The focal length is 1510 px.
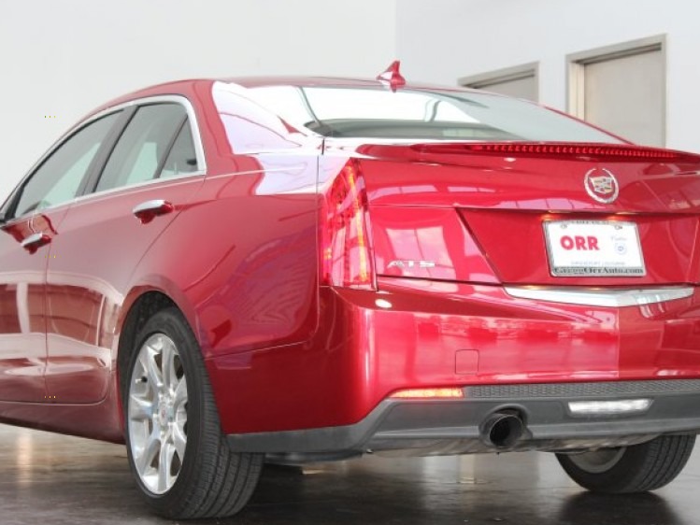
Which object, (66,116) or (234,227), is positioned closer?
(234,227)

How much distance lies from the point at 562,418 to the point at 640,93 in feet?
23.8

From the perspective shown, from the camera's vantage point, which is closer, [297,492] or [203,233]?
[203,233]

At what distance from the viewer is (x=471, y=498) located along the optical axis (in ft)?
18.4

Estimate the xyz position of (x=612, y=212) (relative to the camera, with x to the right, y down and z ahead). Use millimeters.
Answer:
(756, -144, 4362)

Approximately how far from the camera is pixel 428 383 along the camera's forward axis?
160 inches

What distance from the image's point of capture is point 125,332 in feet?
16.8

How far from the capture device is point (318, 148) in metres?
4.43

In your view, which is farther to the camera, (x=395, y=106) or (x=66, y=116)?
(x=66, y=116)

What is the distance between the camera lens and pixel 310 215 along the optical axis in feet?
13.8

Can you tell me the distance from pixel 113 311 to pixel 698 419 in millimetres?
1984

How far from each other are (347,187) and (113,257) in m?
1.33

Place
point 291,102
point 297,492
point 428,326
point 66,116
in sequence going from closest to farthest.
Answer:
point 428,326
point 291,102
point 297,492
point 66,116

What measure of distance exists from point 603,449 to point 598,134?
125 cm

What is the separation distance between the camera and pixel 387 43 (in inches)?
546

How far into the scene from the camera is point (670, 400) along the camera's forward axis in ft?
14.4

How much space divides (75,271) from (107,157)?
48cm

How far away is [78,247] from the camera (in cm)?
550

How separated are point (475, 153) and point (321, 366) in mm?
766

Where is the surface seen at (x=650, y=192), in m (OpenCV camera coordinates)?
(0.89, -0.20, 4.47)

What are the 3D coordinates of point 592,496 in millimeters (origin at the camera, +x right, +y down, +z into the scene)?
(917, 883, 5702)

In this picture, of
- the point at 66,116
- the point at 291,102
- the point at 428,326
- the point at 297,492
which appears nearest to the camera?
the point at 428,326

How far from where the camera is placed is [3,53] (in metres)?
11.8
